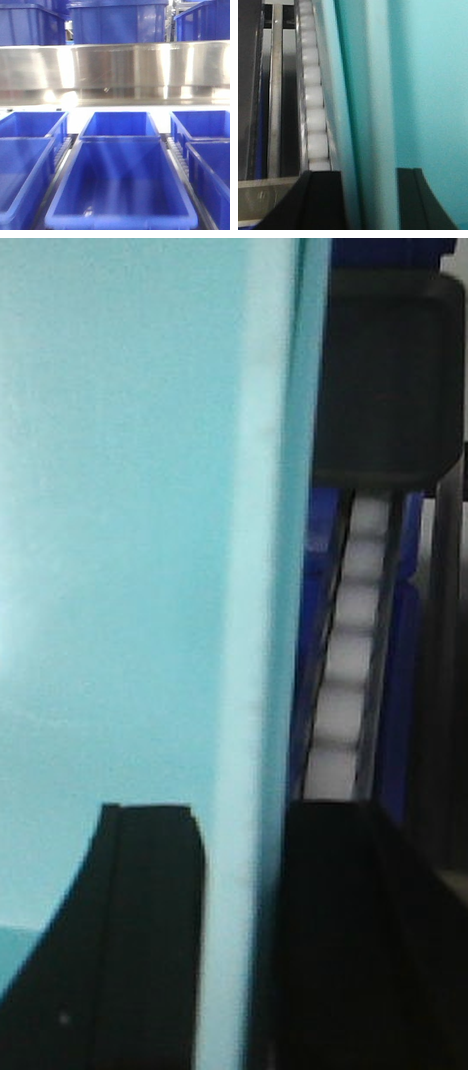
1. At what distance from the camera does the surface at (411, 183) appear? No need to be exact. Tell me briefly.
Approximately 98 millimeters.
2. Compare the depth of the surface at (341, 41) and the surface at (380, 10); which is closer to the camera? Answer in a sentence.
The surface at (380, 10) sits closer.
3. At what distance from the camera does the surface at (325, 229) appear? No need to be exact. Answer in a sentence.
Its depth is about 84 millimeters.
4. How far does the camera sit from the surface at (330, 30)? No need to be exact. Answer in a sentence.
I'd estimate 112 millimeters.
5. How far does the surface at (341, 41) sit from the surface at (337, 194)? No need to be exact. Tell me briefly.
Best guess: 47 millimeters.
